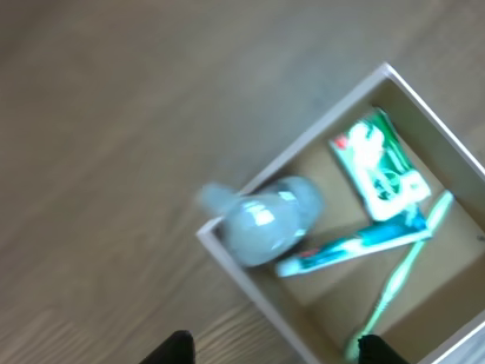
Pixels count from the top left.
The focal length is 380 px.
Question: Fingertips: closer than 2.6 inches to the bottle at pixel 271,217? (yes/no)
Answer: No

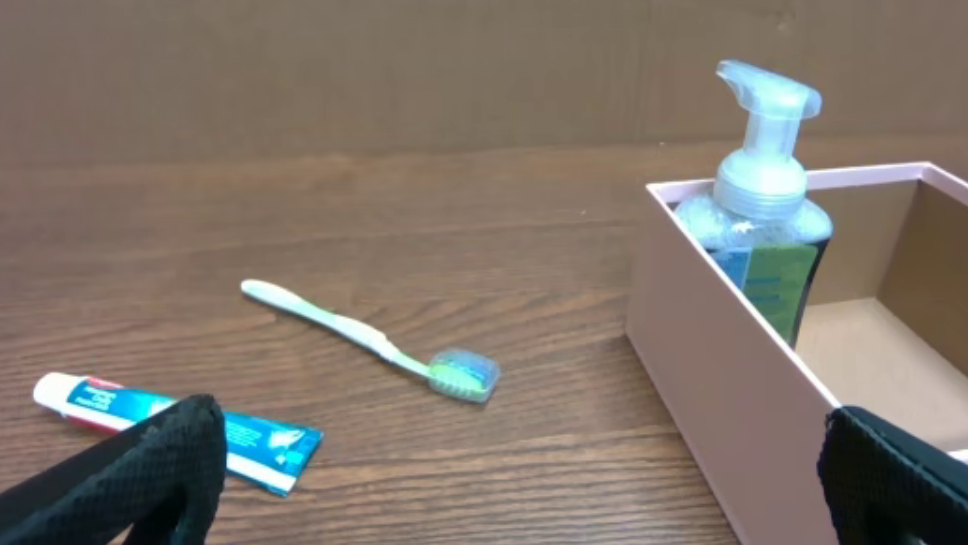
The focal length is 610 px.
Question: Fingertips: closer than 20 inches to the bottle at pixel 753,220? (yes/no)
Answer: Yes

